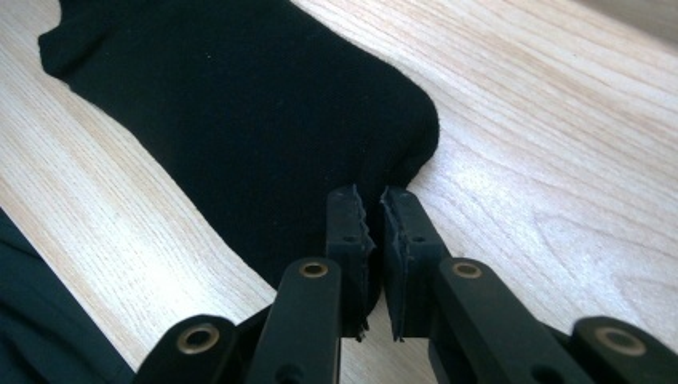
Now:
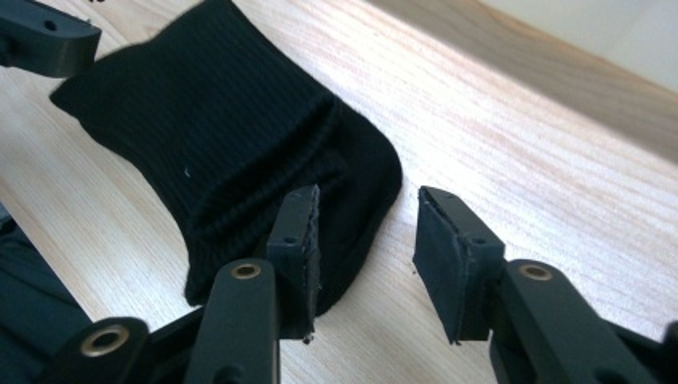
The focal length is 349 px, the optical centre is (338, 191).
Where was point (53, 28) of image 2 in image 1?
moved
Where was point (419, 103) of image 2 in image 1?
[430, 17]
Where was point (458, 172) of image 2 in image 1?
[474, 98]
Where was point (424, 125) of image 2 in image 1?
[436, 44]
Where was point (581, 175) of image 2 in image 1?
[623, 99]
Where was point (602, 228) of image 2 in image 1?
[646, 161]
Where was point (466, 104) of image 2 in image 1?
[486, 18]
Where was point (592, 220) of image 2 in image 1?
[634, 152]
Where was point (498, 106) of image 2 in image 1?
[525, 19]
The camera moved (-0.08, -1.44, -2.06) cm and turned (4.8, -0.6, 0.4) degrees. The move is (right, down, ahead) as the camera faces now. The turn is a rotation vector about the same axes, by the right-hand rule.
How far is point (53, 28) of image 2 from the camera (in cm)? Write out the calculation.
Same point in image 1: it moved, so can't triangulate
Depth ≈ 9.9 cm
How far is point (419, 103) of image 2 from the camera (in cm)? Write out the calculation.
Same point in image 1: (430, 17)
Lens distortion: small
Without the rotation = (430, 17) rotated by (-4.8, 0.6, -0.4) degrees = (429, 51)
Disparity in y = 51 − 103 = -52 px
Pixels from centre = 51 − 191 = -140 px
Depth = (focal length × move down − pixels from centre × move ahead) / disparity = (349 × (-1.44) − (-140) × (-2.06)) / (-52) = (-502.56 − 288.4) / (-52) = -790.96 / (-52) = 15.2 cm
